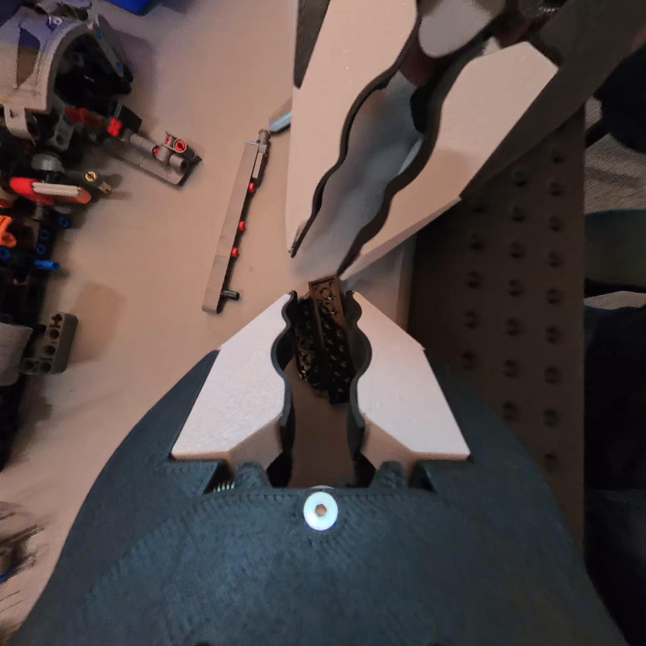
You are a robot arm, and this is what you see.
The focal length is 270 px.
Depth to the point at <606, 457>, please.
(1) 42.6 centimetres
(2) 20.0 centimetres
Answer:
2
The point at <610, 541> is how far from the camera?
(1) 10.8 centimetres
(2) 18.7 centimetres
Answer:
2
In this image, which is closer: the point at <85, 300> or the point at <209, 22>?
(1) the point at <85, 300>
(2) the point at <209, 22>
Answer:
1
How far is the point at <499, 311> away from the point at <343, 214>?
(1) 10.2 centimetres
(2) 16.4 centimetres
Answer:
1
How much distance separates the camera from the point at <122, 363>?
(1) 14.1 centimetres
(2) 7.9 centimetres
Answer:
1
